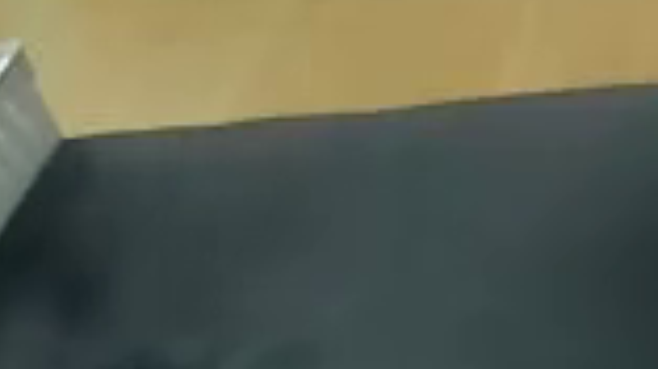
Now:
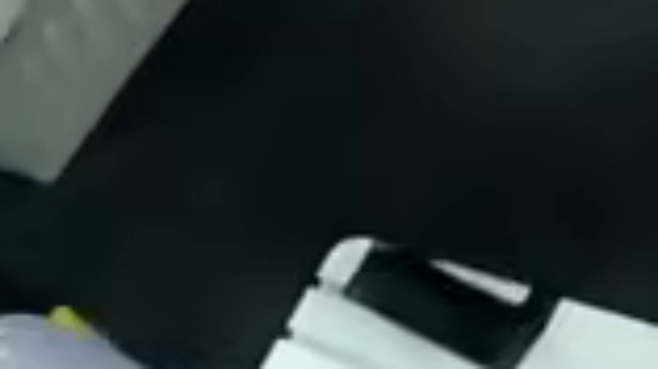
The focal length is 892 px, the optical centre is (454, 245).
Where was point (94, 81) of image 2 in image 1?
out of view
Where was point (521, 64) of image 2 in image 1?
[186, 245]
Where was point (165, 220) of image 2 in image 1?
out of view
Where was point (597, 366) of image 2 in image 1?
out of view
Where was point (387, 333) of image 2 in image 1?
out of view
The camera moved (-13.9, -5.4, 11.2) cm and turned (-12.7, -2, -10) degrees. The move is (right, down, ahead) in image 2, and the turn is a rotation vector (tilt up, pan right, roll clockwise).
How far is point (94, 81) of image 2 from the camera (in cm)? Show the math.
In image 1: out of view, so can't triangulate
Estimated depth ≈ 38.3 cm
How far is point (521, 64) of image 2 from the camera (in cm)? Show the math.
In image 1: (186, 245)
Lens distortion: too large to triangulate
Estimated depth ≈ 32.9 cm
